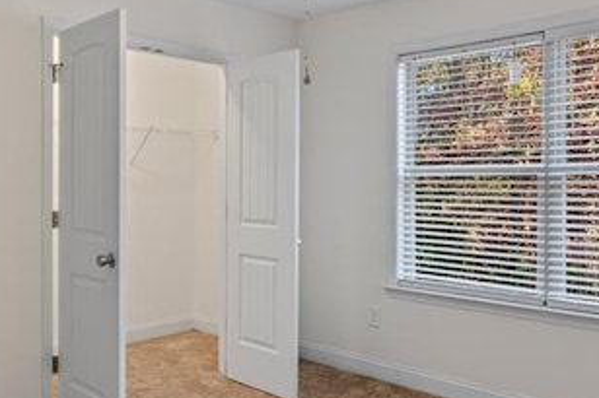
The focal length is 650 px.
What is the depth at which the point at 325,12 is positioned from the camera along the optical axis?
4485 mm

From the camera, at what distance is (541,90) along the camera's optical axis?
353 centimetres

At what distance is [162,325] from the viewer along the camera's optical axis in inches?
207

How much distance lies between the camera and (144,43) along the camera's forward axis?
3.69 meters

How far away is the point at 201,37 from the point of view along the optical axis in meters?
4.02

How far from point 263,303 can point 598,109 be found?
2103mm

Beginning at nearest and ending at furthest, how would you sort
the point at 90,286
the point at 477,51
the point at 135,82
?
1. the point at 90,286
2. the point at 477,51
3. the point at 135,82

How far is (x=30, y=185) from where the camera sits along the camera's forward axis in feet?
10.4

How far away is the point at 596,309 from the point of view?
3.35 metres

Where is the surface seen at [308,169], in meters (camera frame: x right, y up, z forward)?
(0.05, 0.21, 4.66)

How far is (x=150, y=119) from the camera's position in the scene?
5.13 metres

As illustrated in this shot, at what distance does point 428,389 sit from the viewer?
3.99 meters

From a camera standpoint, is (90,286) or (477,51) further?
(477,51)

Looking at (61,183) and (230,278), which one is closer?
(61,183)

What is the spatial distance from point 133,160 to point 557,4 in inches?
124

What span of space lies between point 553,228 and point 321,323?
5.72 feet

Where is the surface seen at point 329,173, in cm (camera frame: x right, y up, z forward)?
(20, 18, 452)

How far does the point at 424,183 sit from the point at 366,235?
0.53 m

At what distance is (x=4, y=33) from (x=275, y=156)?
1.61 metres

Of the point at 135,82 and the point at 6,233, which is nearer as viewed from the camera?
the point at 6,233

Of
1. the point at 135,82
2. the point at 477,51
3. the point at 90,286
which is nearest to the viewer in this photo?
the point at 90,286

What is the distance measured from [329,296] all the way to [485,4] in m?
2.12

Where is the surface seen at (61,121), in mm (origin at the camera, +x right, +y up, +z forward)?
(-1216, 397, 3250)
